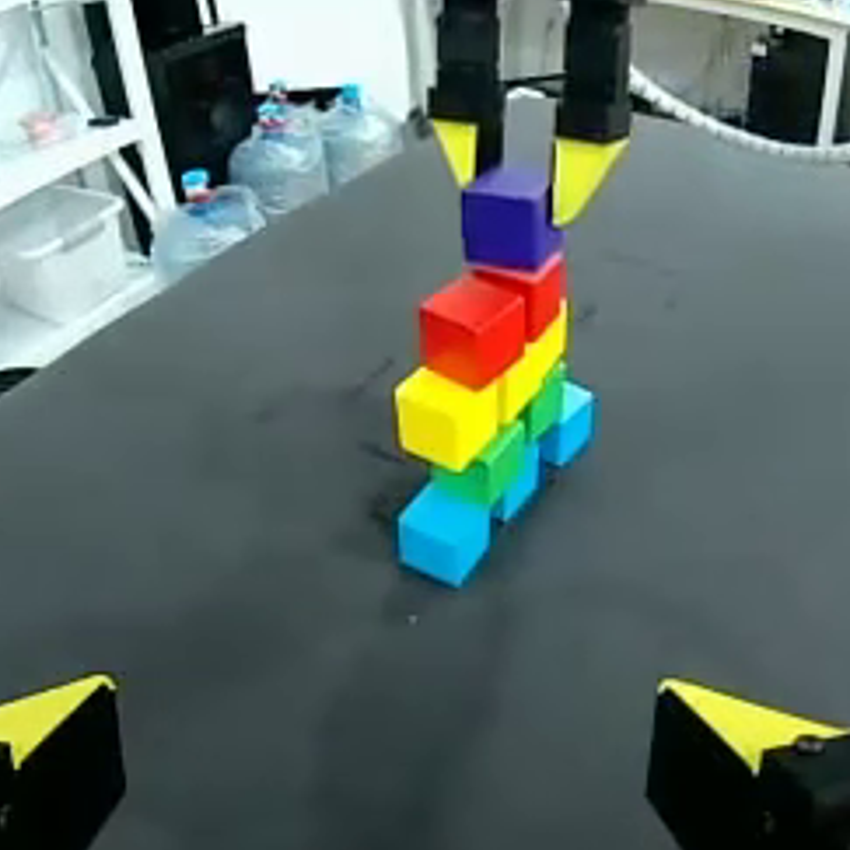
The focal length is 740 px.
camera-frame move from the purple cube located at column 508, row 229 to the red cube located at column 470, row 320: 1.3 cm to the left, 3.2 cm down and 1.4 cm forward
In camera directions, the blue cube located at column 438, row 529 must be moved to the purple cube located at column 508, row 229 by 2.2 cm to the right, 11.7 cm up and 5.0 cm back.
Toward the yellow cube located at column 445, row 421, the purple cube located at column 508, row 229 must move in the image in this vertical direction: down.
